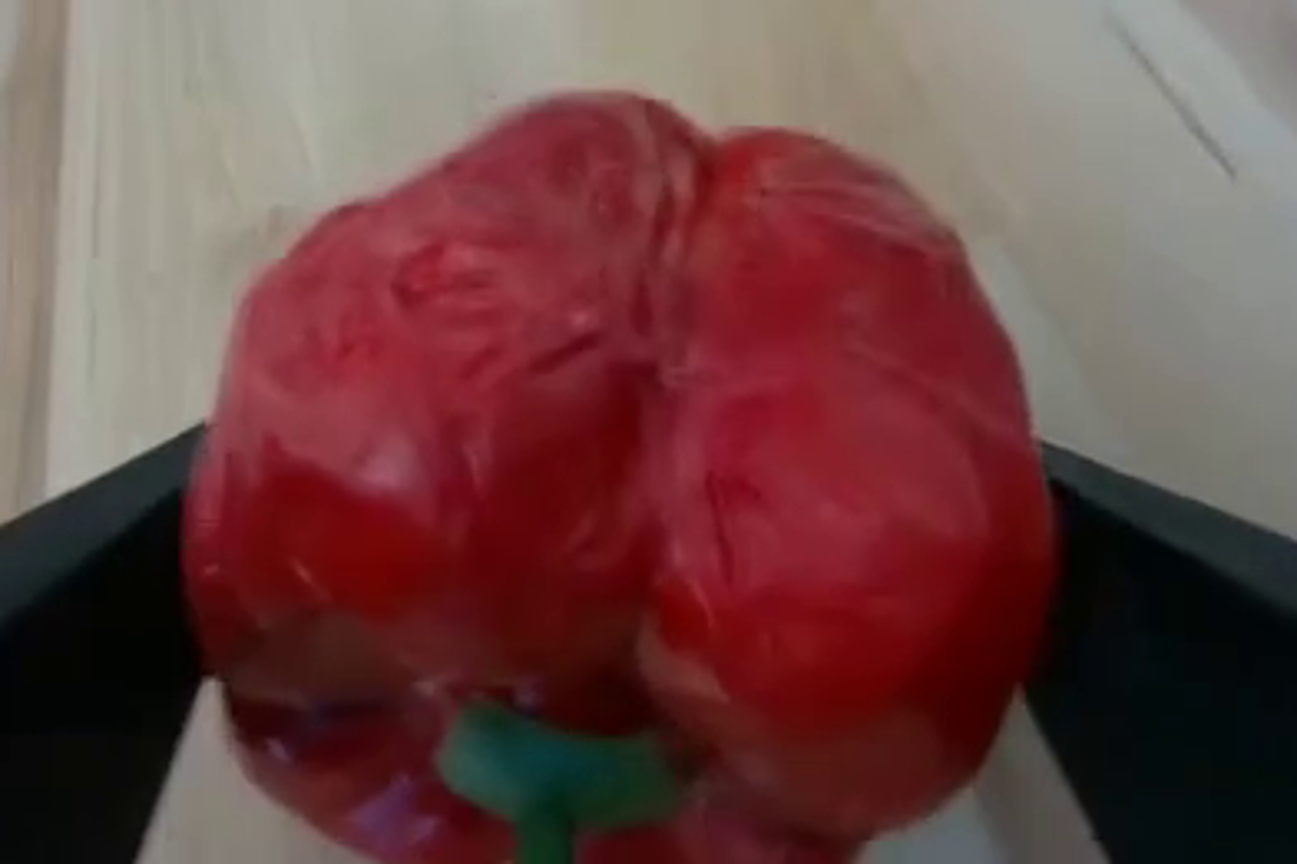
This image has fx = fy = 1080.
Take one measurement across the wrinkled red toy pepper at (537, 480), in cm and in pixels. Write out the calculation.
Physical size ≈ 5.9 cm
Edges: (196, 480), (1040, 480)
Size in the image = 1040 - 196 = 844 px
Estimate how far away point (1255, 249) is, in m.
0.138
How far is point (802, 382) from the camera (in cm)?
7.0
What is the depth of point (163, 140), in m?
0.176
